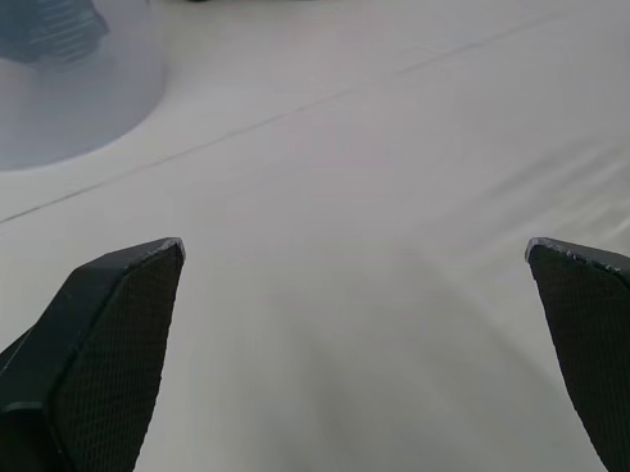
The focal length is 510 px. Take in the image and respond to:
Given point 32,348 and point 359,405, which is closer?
point 32,348

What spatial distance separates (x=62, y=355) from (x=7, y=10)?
0.26m

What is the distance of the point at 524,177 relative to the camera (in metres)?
0.28

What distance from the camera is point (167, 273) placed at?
91 millimetres

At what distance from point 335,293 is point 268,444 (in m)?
0.07

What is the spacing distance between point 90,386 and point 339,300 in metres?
0.17

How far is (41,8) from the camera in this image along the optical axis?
0.25 meters

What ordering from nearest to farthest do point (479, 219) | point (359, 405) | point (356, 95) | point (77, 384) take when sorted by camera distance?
point (77, 384) → point (359, 405) → point (479, 219) → point (356, 95)

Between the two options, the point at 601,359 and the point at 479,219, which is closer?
the point at 601,359

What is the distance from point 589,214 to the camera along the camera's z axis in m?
0.26

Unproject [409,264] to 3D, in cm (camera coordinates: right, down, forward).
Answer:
(4.5, 1.3, 23.9)

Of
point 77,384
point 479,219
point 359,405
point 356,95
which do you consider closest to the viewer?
point 77,384

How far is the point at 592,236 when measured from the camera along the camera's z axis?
253 mm

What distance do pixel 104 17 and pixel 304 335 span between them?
20.9 cm

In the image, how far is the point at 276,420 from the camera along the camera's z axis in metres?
0.18

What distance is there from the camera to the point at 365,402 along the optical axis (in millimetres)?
191

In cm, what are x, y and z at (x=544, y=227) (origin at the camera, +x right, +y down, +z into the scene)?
(11.7, -0.4, 25.7)

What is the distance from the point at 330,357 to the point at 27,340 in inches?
6.01

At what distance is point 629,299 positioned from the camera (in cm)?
7.1

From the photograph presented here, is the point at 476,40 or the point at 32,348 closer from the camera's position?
the point at 32,348

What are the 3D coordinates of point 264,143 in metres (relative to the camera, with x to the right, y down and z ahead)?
(-0.030, -0.057, 0.305)

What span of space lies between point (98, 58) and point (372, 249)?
0.623 feet

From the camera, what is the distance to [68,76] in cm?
27.7
